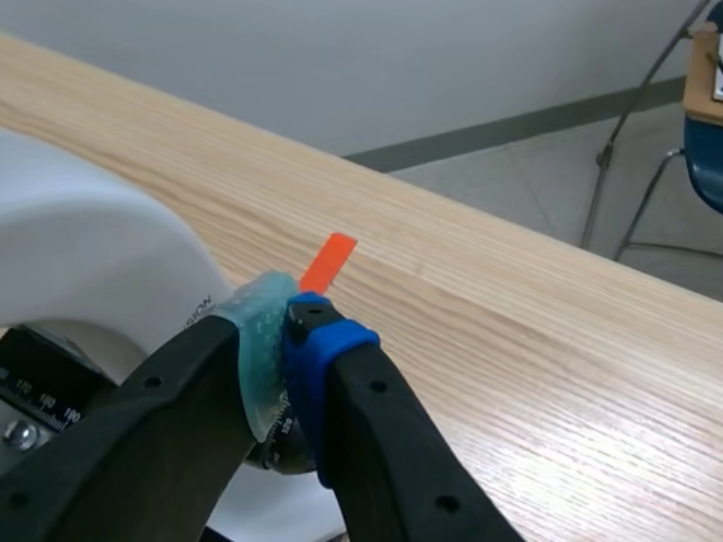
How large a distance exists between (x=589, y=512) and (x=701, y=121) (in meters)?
0.781

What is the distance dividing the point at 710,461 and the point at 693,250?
1074 mm

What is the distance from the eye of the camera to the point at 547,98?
1.404 metres

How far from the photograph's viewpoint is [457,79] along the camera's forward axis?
1278 millimetres

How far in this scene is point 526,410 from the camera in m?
0.362

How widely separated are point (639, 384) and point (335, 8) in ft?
2.951

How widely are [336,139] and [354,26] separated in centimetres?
27.4

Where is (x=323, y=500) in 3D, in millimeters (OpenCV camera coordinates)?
(-19, 114, 286)

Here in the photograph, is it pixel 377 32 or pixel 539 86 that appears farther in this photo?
pixel 539 86

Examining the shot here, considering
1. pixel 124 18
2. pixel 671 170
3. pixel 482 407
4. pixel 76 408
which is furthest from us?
pixel 671 170

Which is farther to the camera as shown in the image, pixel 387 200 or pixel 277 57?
pixel 277 57

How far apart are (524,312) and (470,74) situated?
99.6 centimetres

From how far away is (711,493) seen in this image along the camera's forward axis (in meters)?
0.333

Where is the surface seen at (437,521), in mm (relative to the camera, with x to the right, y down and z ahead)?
(8, 27, 63)

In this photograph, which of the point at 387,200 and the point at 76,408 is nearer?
the point at 76,408

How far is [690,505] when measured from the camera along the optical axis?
0.330 m

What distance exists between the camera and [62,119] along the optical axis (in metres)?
0.506

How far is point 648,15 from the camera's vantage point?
50.01 inches

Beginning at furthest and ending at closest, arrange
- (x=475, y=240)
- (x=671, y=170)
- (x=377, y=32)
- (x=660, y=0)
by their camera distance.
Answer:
(x=671, y=170)
(x=660, y=0)
(x=377, y=32)
(x=475, y=240)

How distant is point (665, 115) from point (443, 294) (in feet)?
4.626

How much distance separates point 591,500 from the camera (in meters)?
0.333

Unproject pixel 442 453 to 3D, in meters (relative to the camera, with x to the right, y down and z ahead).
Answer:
(0.010, 0.023, 0.074)

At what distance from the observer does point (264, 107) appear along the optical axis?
118.8 cm
